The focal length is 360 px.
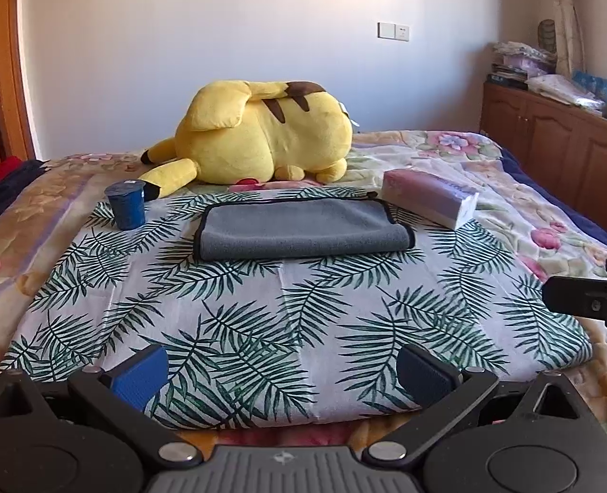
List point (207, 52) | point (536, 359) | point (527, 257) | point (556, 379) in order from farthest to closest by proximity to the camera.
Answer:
point (207, 52)
point (527, 257)
point (536, 359)
point (556, 379)

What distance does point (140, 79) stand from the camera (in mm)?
1440

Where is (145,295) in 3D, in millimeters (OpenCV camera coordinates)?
(-176, 54, 368)

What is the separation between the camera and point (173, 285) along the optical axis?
0.381 meters

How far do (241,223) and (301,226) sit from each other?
87mm

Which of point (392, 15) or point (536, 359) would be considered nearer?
point (536, 359)

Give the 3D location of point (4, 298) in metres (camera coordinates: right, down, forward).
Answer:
(-0.411, 0.066, 0.357)

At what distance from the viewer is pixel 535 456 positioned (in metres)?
0.049

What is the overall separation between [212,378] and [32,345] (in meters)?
0.210

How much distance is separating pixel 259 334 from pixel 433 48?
1805mm

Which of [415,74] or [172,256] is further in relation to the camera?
[415,74]

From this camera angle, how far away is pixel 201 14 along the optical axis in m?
1.335

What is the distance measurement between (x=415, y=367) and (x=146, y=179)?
2.001 feet

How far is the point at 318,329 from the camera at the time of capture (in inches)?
13.32

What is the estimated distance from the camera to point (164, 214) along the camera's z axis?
0.553 metres

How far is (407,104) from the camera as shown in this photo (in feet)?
5.588

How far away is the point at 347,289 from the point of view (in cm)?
39.6

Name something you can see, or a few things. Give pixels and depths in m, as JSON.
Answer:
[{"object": "wooden cabinet", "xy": [577, 163], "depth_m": 1.113}, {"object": "blue cup", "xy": [126, 207], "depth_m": 0.489}, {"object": "palm-leaf cloth", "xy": [281, 317], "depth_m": 0.351}, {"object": "grey towel", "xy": [303, 229], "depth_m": 0.495}, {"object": "tissue pack", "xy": [429, 196], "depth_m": 0.547}, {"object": "yellow plush toy", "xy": [266, 135], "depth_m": 0.704}]
